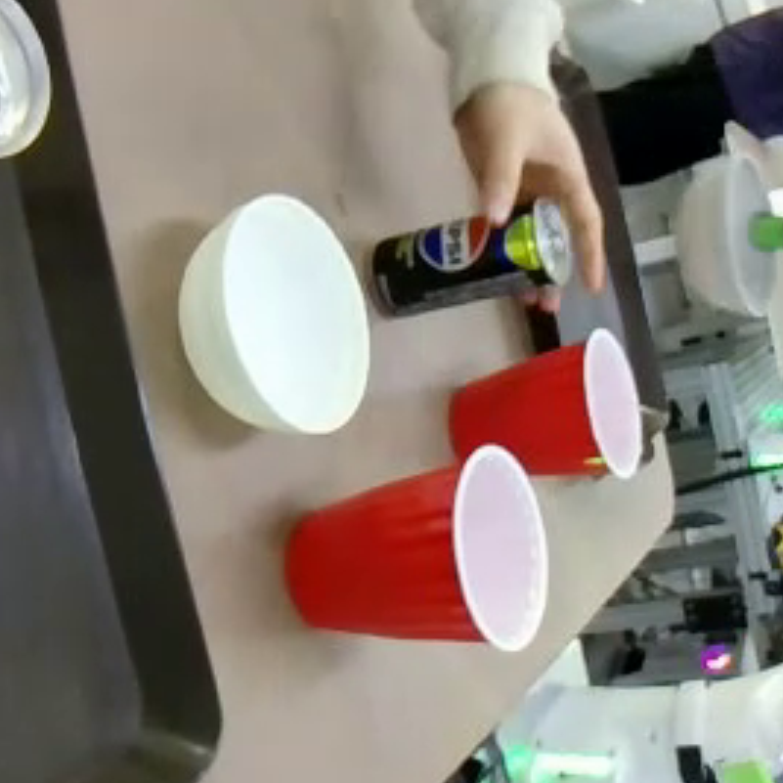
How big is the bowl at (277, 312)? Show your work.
Physical size ≈ 10.9 cm
Edges: (274, 195), (274, 432)
Size in the image = 432 − 195 = 237 px
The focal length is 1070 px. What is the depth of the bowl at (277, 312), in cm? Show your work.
Depth = focal length × physical size ÷ size in the image = 1070 × 10.9 ÷ 237 = 49.2 cm
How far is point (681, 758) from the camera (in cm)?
109.4
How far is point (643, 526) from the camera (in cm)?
102.3
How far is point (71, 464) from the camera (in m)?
0.408
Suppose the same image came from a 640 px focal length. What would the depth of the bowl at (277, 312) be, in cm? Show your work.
Depth = focal length × physical size ÷ size in the image = 640 × 10.9 ÷ 237 = 29.4 cm
